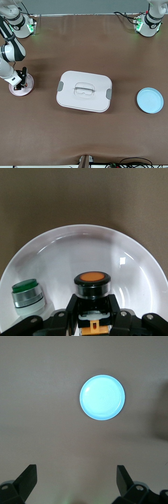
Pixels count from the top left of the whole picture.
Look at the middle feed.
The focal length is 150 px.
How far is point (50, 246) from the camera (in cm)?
15.5
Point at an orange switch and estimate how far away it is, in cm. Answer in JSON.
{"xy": [92, 287], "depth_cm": 12.5}
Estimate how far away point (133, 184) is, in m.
0.158
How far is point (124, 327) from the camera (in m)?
0.093
